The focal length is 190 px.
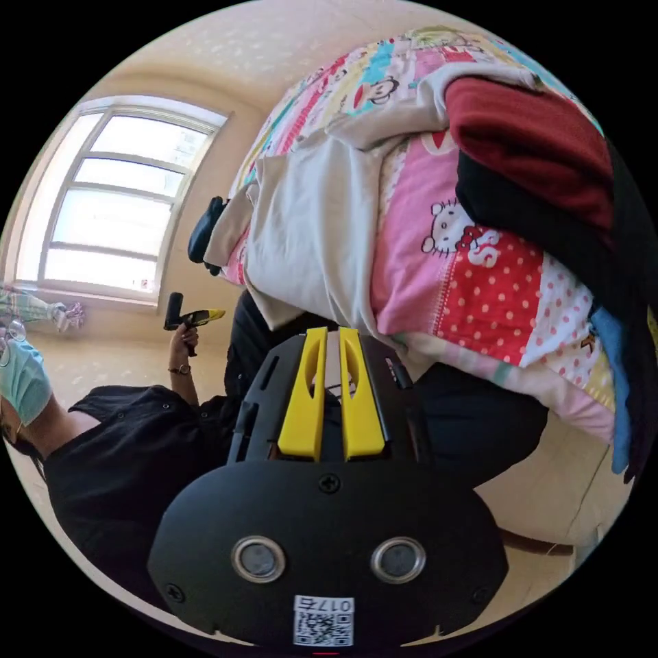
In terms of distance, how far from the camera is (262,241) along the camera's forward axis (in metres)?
0.66

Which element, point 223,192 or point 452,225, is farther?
point 223,192

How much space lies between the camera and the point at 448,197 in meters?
0.26

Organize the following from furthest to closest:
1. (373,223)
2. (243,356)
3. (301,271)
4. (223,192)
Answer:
(223,192), (243,356), (301,271), (373,223)

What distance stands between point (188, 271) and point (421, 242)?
2446mm

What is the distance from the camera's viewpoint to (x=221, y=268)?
1068mm

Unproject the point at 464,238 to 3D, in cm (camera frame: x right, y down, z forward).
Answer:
(22.7, -16.1, 24.7)

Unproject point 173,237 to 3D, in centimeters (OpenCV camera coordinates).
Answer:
(-178.4, -110.9, 158.1)

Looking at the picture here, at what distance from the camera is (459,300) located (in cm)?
25.5

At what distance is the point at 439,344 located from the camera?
1.040ft

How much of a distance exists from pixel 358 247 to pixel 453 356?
0.999 ft

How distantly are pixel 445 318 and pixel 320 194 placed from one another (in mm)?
486

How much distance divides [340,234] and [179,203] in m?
2.37

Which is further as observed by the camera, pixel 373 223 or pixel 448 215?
pixel 373 223

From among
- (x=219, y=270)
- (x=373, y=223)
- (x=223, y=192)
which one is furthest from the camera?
(x=223, y=192)

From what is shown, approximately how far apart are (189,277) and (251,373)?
1961mm

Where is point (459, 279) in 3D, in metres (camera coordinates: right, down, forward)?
(0.204, -0.085, 0.249)

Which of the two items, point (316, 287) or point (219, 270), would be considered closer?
point (316, 287)

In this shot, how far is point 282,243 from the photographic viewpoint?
1.900 feet

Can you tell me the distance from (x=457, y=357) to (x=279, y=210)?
2.371ft

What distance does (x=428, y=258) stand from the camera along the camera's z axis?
0.29m

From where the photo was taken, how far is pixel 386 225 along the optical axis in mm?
355

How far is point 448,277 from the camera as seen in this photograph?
261mm
